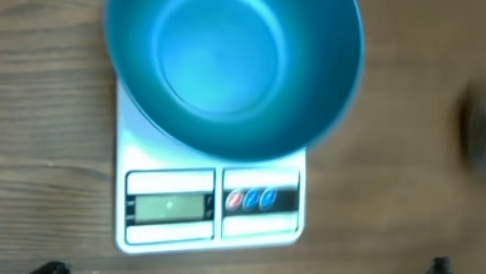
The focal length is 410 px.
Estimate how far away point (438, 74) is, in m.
0.431
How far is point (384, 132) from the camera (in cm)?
40.2
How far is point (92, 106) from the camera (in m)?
0.313
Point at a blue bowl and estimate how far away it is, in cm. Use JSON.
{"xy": [234, 35], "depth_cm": 31.4}
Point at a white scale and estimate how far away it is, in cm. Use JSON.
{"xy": [197, 202], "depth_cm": 31.5}
